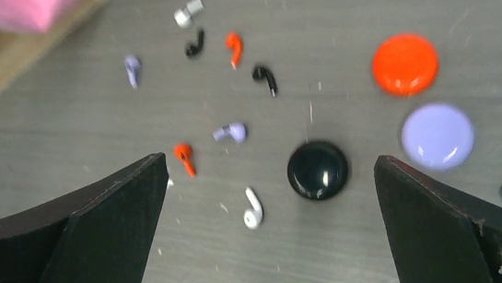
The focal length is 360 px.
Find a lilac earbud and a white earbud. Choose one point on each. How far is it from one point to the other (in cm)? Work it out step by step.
Lilac earbud: pixel (236, 129), depth: about 32.1 cm
White earbud: pixel (252, 217), depth: about 30.0 cm
Gap in the image plane: about 7.4 cm
Depth gap = 32.1 - 30.0 = 2.1 cm
Straight-line distance = sqrt(gap in the image plane^2 + depth gap^2) = sqrt(7.4^2 + 2.1^2) = 7.7 cm
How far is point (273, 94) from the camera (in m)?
0.33
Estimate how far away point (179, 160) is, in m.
0.35
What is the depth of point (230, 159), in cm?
33.0
